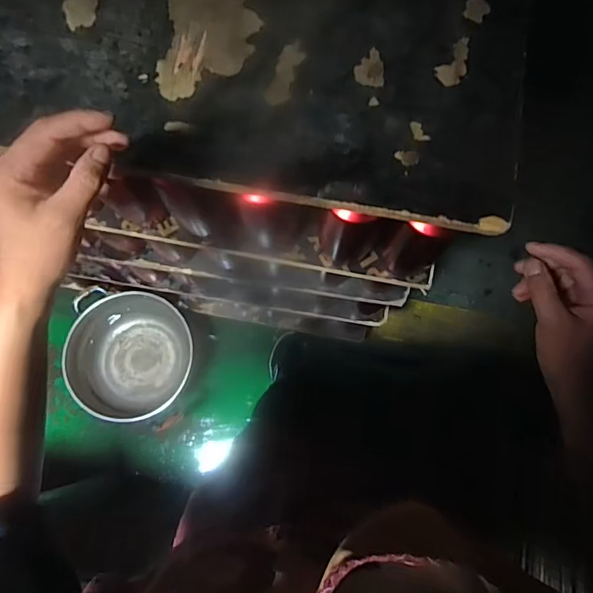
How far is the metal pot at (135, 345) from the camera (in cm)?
130.4
